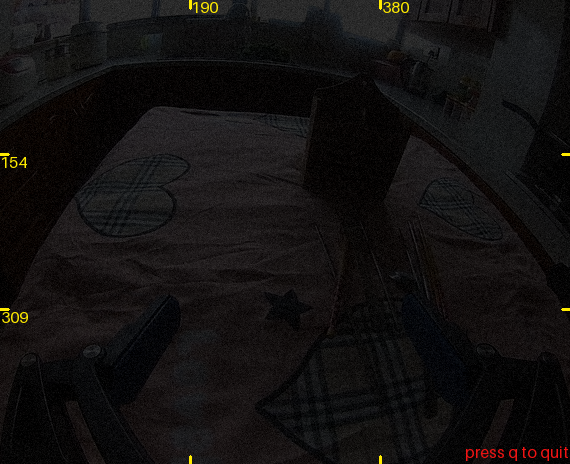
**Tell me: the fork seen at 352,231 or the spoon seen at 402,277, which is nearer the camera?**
spoon

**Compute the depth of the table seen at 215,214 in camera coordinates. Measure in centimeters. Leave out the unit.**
32.4

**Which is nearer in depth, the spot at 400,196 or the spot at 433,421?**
spot at 433,421

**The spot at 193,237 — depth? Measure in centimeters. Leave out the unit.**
28.8

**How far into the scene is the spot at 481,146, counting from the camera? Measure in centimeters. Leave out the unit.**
71.4

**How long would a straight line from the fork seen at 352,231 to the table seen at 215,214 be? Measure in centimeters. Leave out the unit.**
17.7

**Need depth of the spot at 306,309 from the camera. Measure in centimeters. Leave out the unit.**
24.5

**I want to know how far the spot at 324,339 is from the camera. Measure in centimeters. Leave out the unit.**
22.6

